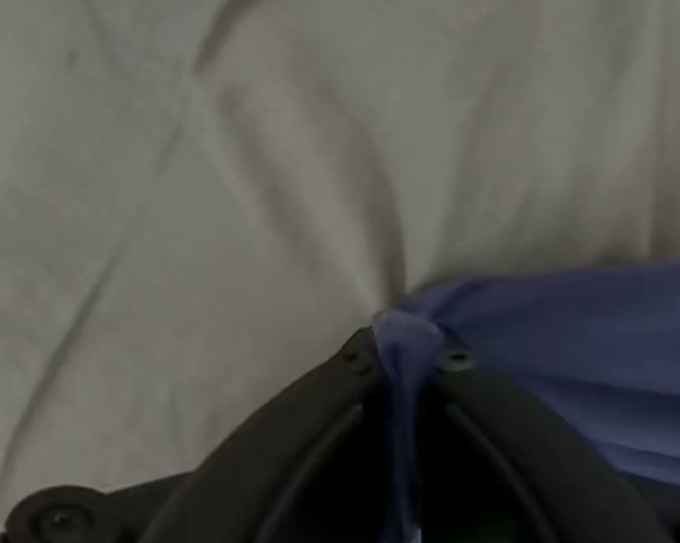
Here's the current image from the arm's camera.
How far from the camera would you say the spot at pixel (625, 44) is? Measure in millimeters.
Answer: About 101 millimeters.
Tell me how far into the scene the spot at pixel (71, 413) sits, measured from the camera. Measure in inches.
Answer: I'd estimate 4.6 inches.
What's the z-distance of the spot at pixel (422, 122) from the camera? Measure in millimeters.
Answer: 104 millimeters from the camera.
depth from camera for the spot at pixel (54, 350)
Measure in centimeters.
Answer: That's 11.4 centimeters.
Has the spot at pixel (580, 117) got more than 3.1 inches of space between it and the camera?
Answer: yes
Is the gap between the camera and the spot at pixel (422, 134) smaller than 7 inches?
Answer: yes
